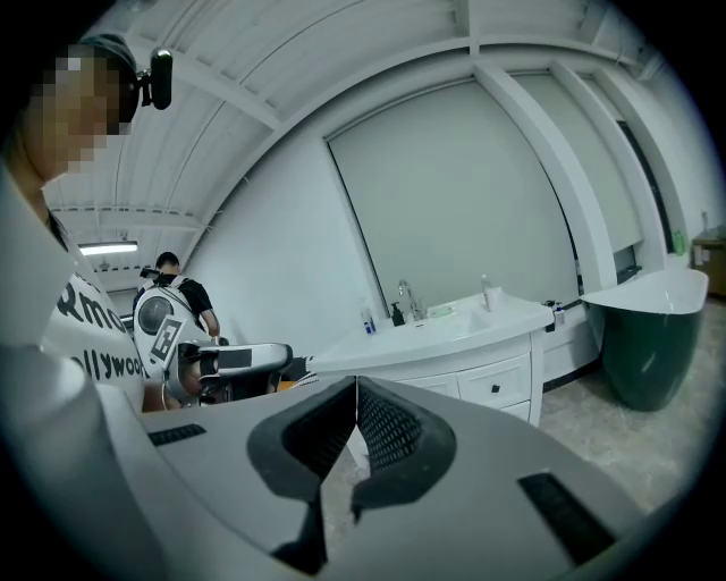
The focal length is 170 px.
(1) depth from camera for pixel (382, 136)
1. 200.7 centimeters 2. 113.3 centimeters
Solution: 2.
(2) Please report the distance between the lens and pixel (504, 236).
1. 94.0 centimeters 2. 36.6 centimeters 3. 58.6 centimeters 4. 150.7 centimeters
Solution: 1.
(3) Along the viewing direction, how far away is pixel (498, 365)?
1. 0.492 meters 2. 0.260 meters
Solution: 1.
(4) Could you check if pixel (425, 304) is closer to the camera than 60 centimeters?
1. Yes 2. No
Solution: 2.
